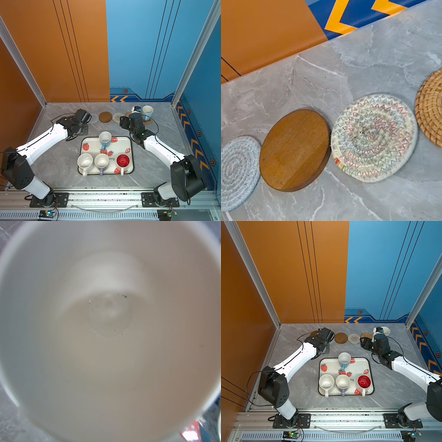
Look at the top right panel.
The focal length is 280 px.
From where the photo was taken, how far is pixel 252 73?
0.526 metres

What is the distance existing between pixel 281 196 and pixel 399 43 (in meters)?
0.247

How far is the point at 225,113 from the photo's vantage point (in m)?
0.502

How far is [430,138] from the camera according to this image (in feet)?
0.981

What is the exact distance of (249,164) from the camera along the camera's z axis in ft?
1.313

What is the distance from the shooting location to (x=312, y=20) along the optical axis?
0.472 meters

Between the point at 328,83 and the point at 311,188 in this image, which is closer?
the point at 311,188

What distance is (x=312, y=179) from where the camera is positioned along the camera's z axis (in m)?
0.340

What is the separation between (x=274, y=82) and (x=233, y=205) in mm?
199

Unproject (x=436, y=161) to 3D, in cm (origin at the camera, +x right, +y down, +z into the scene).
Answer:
(10.6, 5.0, 29.0)

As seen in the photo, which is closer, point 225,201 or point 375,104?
point 375,104

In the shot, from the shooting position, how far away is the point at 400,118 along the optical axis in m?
0.324

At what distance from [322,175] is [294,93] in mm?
148

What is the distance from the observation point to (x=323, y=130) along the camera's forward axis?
36.4 centimetres

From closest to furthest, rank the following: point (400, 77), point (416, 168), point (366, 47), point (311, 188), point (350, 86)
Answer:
point (416, 168)
point (311, 188)
point (400, 77)
point (350, 86)
point (366, 47)

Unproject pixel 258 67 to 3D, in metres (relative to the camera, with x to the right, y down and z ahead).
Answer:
(-0.145, -0.079, 0.557)

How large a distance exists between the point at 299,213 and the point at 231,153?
16.2cm

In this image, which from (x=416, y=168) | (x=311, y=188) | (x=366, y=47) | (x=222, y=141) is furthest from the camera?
(x=222, y=141)

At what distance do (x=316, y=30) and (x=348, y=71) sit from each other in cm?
11.6

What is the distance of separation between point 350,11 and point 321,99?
0.487 ft

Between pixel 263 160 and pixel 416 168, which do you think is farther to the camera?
pixel 263 160

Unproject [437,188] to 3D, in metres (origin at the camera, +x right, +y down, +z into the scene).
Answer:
(0.103, 0.072, 0.276)

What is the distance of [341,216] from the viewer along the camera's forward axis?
30.6 centimetres
